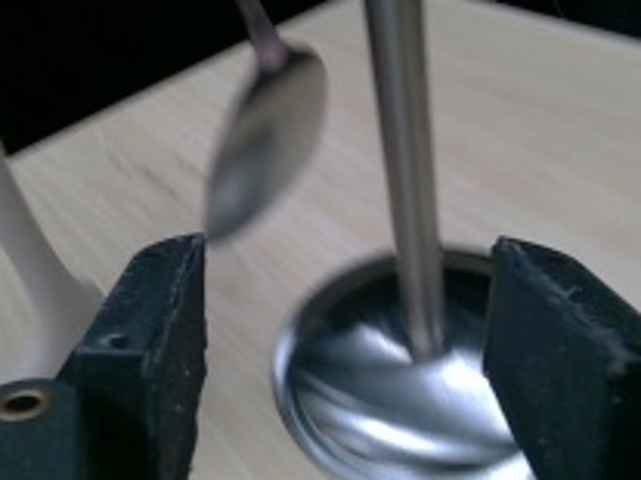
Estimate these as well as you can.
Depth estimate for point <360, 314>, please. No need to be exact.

I'd say 33 cm.

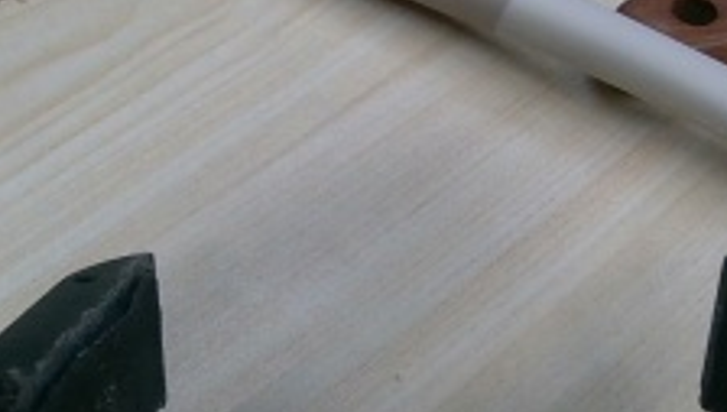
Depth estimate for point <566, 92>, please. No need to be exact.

I'd say 16 cm.

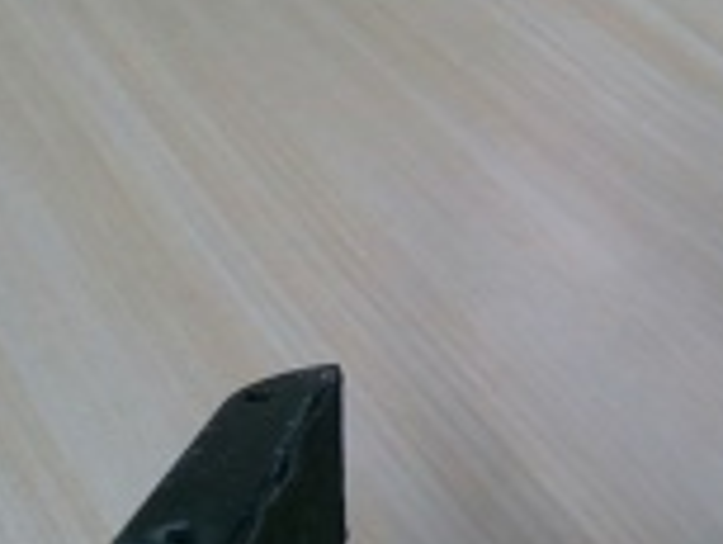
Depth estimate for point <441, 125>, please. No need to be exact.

I'd say 18 cm.

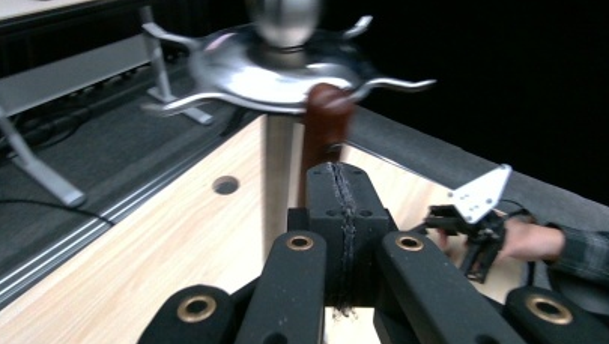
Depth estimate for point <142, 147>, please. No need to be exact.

I'd say 166 cm.

